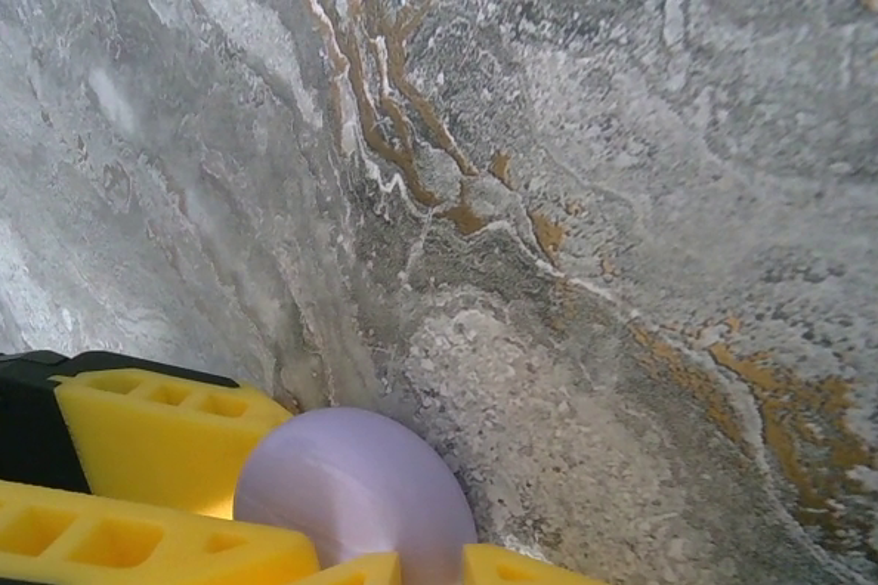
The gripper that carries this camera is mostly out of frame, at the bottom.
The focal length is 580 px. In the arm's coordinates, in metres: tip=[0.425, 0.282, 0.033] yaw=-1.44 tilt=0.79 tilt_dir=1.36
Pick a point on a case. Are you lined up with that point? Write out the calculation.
Case: at (351, 495)
Spot straight below the gripper: (431, 573)
Error right in the picture: about -0.011 m
Error up in the picture: about 0.013 m
Picture right, in the arm's axes = (cos(yaw), sin(yaw)) = (cos(-1.44), sin(-1.44)) = (0.130, -0.991)
Picture up, in the arm's axes = (-sin(yaw), cos(yaw)) = (0.991, 0.130)
Move = error right * picture right + error up * picture up = -0.011 * (0.130, -0.991) + 0.013 * (0.991, 0.130) = (0.011, 0.013) m
Goal = tip + move = (0.425, 0.282) + (0.011, 0.013) = (0.436, 0.295) m
Length of the move = sqrt(0.011^2 + 0.013^2) = 0.017 m
Lined up (within 0.02 m)? 0.017 < 0.02, so yes
